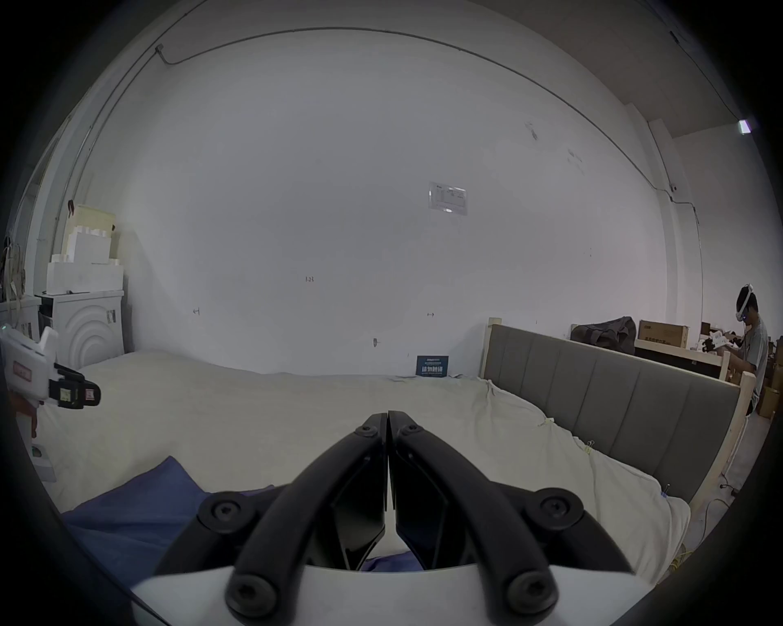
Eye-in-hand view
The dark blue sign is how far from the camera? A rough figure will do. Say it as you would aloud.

one hundred twenty centimetres

